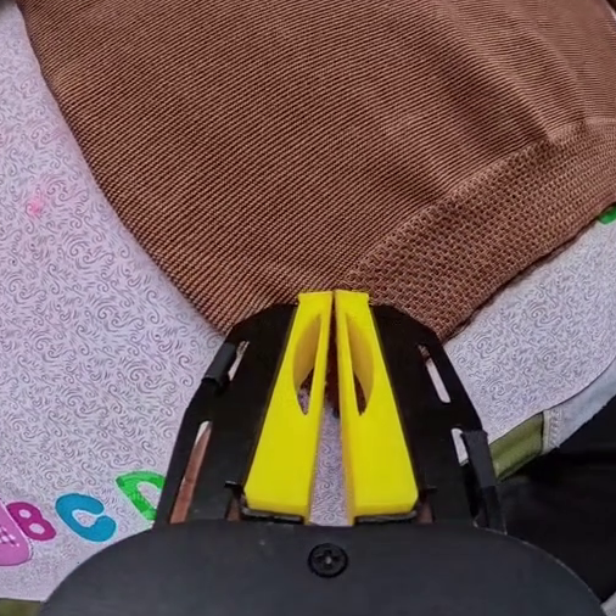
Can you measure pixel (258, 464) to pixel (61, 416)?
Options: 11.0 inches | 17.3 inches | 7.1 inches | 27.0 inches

7.1 inches

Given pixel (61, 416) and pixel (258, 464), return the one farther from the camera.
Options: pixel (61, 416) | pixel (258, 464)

pixel (61, 416)

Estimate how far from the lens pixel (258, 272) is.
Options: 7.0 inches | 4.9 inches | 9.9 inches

7.0 inches

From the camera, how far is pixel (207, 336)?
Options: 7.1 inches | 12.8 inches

7.1 inches

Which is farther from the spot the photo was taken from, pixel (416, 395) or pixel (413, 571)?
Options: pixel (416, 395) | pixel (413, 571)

pixel (416, 395)

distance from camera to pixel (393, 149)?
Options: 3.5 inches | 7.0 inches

7.0 inches

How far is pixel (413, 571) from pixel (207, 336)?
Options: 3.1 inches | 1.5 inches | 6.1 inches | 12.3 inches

6.1 inches

